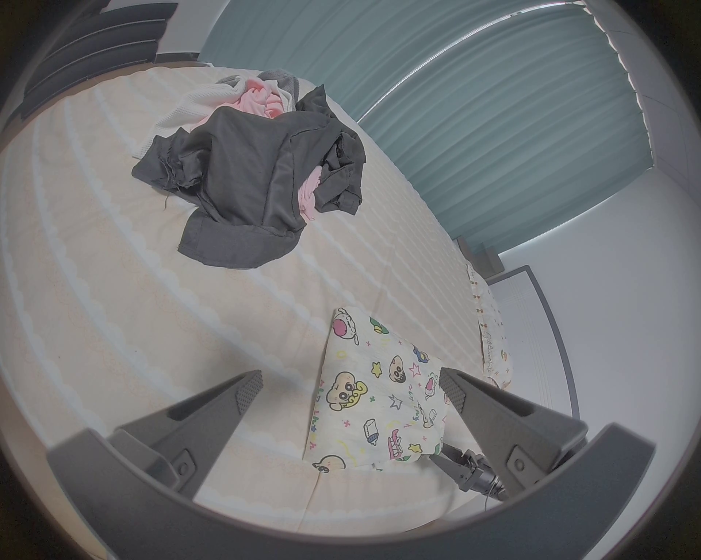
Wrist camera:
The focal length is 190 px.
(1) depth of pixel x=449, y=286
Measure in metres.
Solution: The depth is 0.74 metres.
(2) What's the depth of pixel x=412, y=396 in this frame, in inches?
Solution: It's roughly 10 inches from the lens.
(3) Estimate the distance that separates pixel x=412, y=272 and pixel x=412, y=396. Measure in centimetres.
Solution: ~35 centimetres
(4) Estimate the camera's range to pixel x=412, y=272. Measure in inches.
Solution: About 21 inches from the camera.
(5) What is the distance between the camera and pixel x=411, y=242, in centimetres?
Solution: It's roughly 62 centimetres from the lens.
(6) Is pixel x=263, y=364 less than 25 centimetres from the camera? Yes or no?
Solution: Yes
